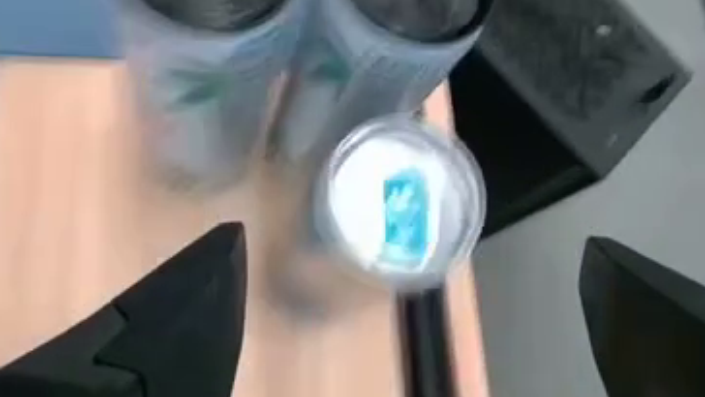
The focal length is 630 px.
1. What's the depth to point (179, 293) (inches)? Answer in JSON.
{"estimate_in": 3.2}
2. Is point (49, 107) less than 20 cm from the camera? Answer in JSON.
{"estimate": false}
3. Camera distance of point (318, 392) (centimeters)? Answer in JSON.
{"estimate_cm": 29.8}
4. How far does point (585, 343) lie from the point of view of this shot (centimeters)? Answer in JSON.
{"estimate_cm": 128.9}
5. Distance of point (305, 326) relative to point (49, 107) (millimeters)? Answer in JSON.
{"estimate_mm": 162}
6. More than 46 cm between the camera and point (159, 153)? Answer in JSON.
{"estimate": false}
